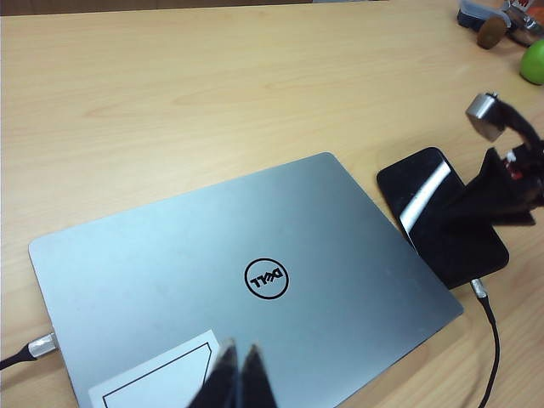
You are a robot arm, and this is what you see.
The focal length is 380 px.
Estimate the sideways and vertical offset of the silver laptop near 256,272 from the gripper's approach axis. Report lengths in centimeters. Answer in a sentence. To line the gripper up with the silver laptop near 256,272 in its own frame, it should move 1.3 cm left and 13.9 cm down.
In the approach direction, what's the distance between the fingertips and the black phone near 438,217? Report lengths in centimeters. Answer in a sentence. In the gripper's forward direction, the gap from the tips to the black phone near 438,217 measures 31.4 cm.
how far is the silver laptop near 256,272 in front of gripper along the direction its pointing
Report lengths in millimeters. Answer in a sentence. Ignoring sideways offset, the silver laptop near 256,272 is ahead of the fingertips along the tool axis by 206 mm.
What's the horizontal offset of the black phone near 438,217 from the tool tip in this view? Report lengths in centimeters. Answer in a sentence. To line the gripper up with the black phone near 438,217, it needs to move 18.6 cm right.
